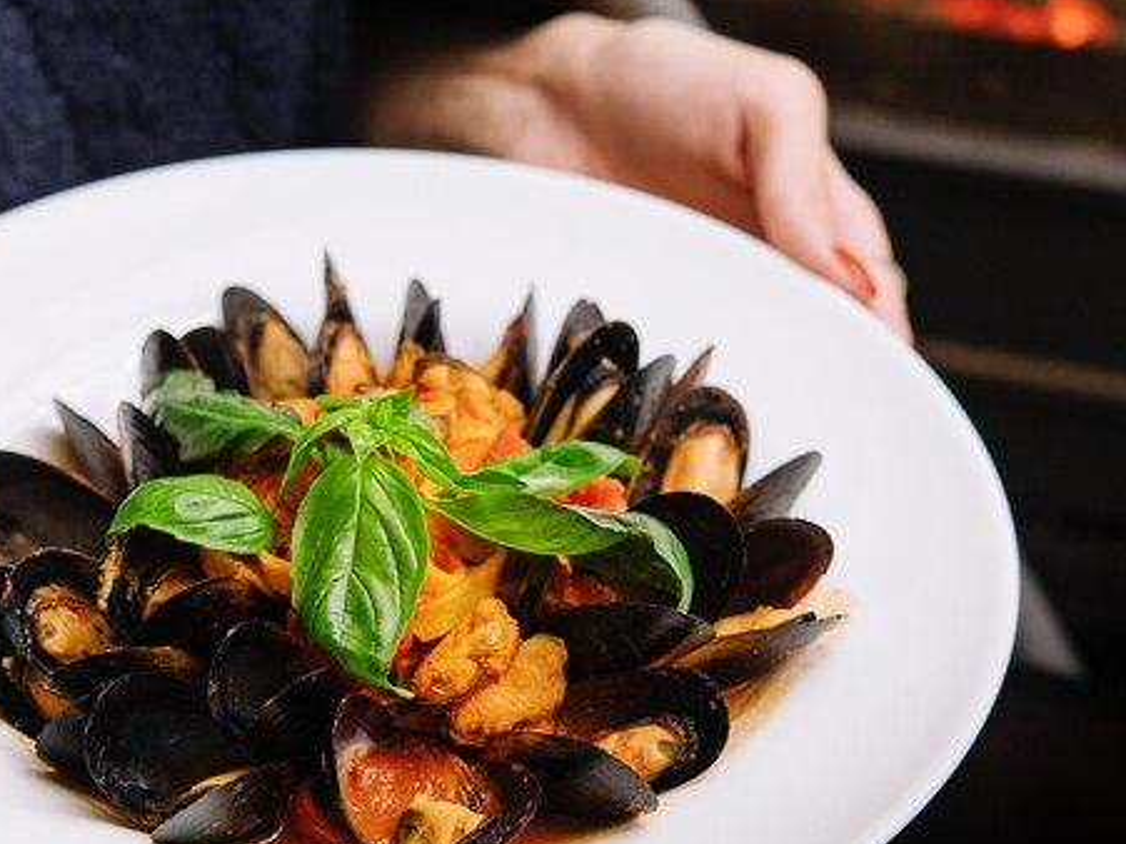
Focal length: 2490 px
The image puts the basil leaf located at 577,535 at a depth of 54 cm.
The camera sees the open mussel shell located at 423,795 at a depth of 54 cm.
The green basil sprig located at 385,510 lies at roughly 53 cm from the camera.
